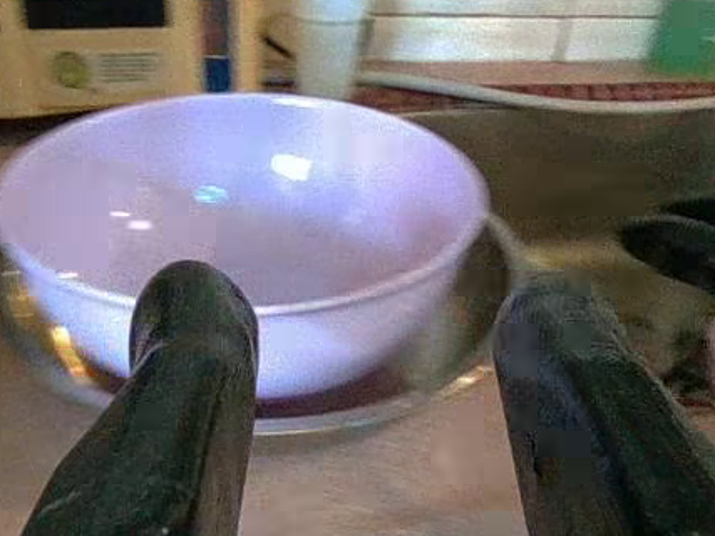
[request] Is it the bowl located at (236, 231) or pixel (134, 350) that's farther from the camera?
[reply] Comparing how far the bowl located at (236, 231) and pixel (134, 350) are from the camera, the farther is the bowl located at (236, 231).
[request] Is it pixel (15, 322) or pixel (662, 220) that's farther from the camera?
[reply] Comparing how far pixel (15, 322) and pixel (662, 220) are from the camera, the farther is pixel (662, 220).
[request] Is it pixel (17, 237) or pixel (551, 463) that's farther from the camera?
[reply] Comparing how far pixel (17, 237) and pixel (551, 463) are from the camera, the farther is pixel (17, 237).
